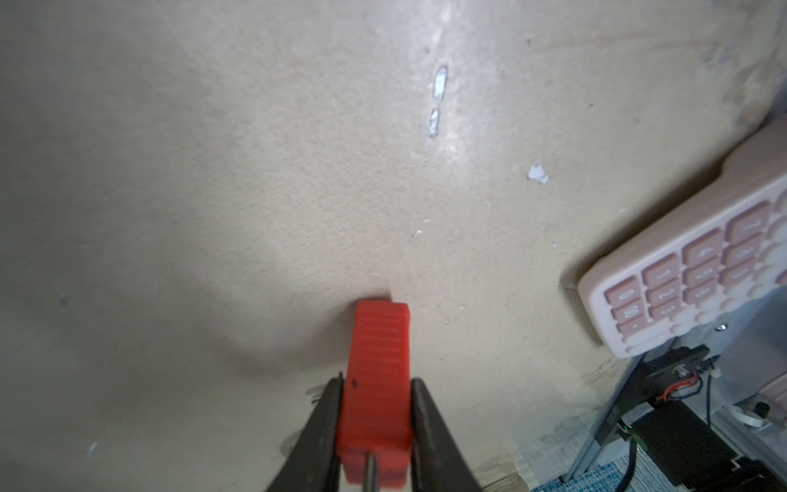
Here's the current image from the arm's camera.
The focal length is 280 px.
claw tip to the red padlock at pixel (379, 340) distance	1.8 centimeters
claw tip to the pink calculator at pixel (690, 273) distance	15.6 centimeters
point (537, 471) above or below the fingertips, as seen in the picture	below
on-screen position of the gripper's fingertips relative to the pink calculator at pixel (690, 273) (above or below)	below
